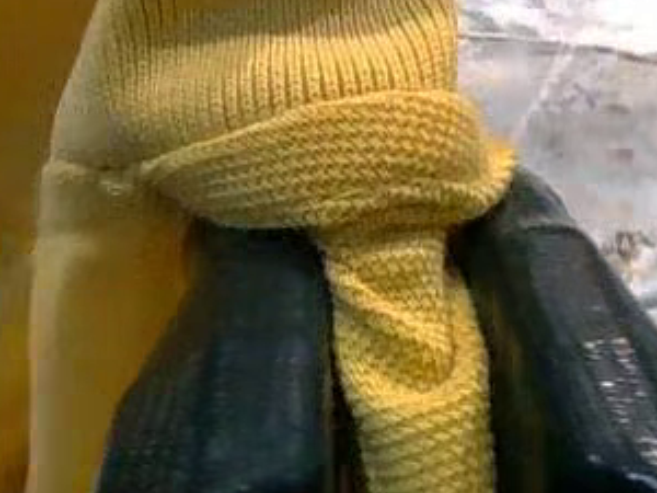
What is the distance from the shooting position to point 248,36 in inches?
3.06

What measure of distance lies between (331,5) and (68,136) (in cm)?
3.1

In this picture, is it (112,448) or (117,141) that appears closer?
(112,448)

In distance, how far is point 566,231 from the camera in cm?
7.4

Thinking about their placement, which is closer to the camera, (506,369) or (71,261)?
(506,369)

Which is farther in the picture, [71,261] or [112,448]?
[71,261]

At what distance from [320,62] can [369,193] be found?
1.3 centimetres

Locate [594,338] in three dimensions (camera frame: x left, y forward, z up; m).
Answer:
(-0.019, 0.063, -0.006)

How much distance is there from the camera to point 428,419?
6.7cm

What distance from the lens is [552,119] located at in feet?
3.930

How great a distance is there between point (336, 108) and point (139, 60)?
0.076ft

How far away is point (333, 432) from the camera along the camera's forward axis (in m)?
0.064

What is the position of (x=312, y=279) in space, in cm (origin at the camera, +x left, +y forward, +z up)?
(0.1, 7.0, -0.2)

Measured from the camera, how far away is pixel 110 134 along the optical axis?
3.32 inches

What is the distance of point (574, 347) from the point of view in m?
0.063

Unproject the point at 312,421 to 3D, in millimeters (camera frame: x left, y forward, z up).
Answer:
(1, 60, -11)

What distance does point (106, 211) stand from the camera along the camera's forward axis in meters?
0.087

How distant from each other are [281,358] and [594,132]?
1.223 metres

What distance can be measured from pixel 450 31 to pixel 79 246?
0.043 metres

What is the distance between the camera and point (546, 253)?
0.233ft
